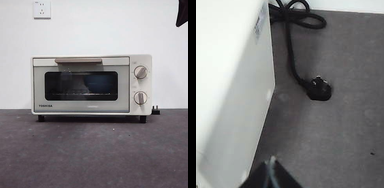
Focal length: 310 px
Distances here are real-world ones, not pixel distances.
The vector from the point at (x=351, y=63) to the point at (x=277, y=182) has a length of 0.44 meters.
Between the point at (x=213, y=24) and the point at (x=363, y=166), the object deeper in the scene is the point at (x=363, y=166).
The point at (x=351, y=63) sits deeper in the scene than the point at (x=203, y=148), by 0.30 meters.
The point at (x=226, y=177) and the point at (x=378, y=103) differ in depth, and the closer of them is the point at (x=226, y=177).
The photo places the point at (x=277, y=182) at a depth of 0.11 meters.
